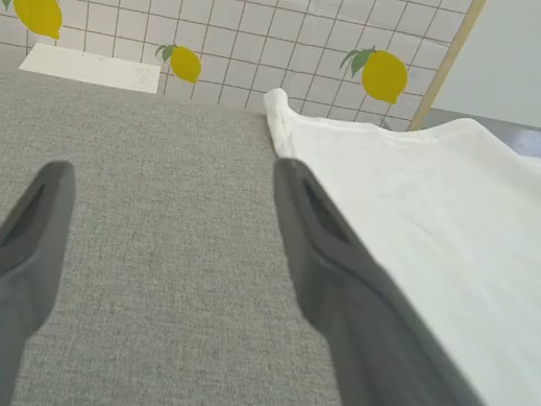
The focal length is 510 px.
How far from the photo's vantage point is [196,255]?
0.233 meters

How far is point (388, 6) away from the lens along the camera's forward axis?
2.733 ft

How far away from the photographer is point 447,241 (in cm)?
30.2

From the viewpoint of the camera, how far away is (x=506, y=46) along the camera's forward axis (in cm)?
110.1

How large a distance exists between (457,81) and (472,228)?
0.897 meters

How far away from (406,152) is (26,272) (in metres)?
0.332

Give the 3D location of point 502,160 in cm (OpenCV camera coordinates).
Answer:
(15.7, -3.1, 39.6)

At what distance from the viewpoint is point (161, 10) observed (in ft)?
2.586

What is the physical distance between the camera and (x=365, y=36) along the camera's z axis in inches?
33.85

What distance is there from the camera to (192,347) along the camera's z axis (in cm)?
19.7

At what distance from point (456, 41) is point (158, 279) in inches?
31.75

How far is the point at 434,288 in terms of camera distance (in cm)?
26.6

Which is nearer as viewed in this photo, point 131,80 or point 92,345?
point 92,345

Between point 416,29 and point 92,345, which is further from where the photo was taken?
point 416,29

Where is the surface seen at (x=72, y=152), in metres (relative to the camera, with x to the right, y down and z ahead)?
(-0.108, -0.027, 0.267)

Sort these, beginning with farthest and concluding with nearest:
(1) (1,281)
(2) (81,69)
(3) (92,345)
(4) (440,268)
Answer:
(2) (81,69)
(4) (440,268)
(3) (92,345)
(1) (1,281)

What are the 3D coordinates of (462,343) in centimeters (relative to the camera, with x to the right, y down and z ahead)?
(7.7, 5.8, 24.4)

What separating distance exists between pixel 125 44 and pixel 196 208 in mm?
651

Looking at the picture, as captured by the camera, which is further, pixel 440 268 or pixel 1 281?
pixel 440 268

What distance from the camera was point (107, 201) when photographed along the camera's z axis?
244 mm

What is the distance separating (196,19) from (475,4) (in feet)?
1.421

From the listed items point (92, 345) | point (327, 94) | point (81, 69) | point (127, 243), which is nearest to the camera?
point (92, 345)

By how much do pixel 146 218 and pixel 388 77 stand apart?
29.58 inches
